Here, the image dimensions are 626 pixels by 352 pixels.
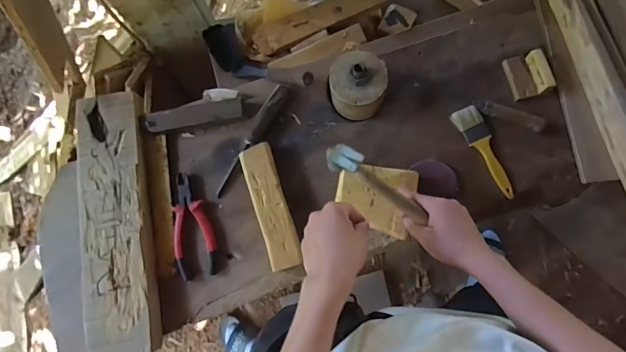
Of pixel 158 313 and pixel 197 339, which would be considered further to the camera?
pixel 197 339

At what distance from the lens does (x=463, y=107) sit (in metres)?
0.70

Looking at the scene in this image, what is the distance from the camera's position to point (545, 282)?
130.3cm

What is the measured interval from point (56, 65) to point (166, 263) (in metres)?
0.58

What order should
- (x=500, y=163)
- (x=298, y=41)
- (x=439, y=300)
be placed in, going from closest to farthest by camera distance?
(x=500, y=163)
(x=298, y=41)
(x=439, y=300)

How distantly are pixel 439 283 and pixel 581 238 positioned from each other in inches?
21.62

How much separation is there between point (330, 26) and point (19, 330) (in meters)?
2.40

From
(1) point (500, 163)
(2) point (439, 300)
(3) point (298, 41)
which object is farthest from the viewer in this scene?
(2) point (439, 300)

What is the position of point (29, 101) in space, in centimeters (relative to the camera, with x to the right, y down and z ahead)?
(-166.6, -44.3, 242.2)

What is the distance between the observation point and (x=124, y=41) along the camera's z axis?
1.14m

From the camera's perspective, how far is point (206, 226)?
70.1 cm

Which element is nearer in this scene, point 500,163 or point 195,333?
point 500,163

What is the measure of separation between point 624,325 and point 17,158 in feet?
9.43

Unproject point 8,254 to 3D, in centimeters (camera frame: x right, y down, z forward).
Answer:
(-162.0, 41.6, 222.5)

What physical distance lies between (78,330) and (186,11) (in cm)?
62.8

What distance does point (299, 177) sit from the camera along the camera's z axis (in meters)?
0.71

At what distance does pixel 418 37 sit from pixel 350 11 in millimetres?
160

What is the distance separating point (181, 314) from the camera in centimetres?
69.8

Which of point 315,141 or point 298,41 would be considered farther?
point 298,41

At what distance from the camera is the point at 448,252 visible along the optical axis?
1.685 feet

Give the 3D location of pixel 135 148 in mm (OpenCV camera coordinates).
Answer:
(-318, -50, 727)

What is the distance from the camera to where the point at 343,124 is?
730mm

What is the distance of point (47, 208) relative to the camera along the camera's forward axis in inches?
30.19
